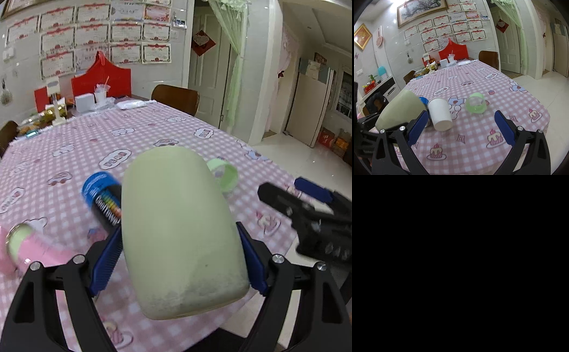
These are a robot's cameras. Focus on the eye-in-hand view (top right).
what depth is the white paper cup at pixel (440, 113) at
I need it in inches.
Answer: Around 8.4 inches.
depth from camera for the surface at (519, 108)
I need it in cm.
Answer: That's 21.5 centimetres.
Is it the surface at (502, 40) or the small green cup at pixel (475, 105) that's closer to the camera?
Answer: The closer one is the small green cup at pixel (475, 105).
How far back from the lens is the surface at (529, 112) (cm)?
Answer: Roughly 18.7 centimetres from the viewpoint.
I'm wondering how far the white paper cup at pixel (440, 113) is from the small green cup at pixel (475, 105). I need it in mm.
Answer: 125 millimetres
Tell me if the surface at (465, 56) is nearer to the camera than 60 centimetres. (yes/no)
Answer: no
